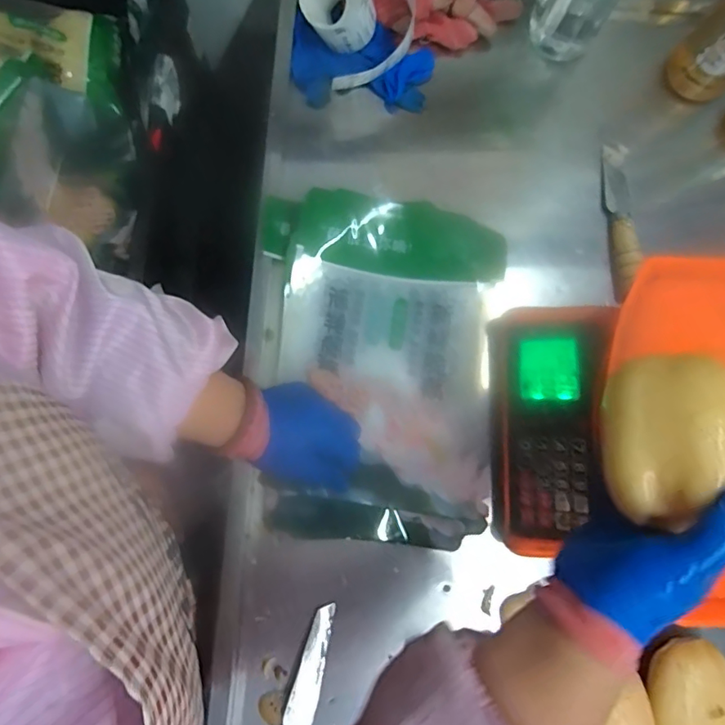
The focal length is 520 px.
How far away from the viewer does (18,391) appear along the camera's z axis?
0.255m

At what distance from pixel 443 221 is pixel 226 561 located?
1.357ft

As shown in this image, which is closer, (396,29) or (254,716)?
(254,716)

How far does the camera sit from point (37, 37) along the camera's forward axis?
1.758 feet

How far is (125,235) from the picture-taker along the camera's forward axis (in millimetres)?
533

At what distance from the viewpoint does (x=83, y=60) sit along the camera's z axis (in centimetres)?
56.1

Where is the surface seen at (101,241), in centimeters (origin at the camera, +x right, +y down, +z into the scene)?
(-26.3, -12.3, 51.3)

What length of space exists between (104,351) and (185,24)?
1.580ft

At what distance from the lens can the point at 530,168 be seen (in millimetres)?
1246

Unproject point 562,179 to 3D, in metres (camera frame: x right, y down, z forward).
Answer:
(0.484, -0.446, 1.252)

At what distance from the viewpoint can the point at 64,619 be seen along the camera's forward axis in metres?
0.190

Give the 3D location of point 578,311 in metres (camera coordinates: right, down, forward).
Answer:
(0.199, -0.048, 0.485)

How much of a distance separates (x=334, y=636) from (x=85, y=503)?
1.158 feet

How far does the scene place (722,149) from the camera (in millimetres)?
615

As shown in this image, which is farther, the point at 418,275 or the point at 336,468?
the point at 418,275

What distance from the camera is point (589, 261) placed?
138.5 cm

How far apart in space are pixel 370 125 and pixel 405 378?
0.310 m

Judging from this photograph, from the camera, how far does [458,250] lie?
55.5 cm

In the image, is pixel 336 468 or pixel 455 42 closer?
pixel 336 468

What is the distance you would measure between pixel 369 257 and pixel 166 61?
1.071 ft

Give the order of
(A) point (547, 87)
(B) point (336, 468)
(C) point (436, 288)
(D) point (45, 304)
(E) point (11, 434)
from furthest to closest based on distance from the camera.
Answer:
(A) point (547, 87) → (C) point (436, 288) → (B) point (336, 468) → (D) point (45, 304) → (E) point (11, 434)

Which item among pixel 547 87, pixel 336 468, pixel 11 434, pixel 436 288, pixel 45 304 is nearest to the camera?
pixel 11 434

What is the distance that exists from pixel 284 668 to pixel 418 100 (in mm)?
607
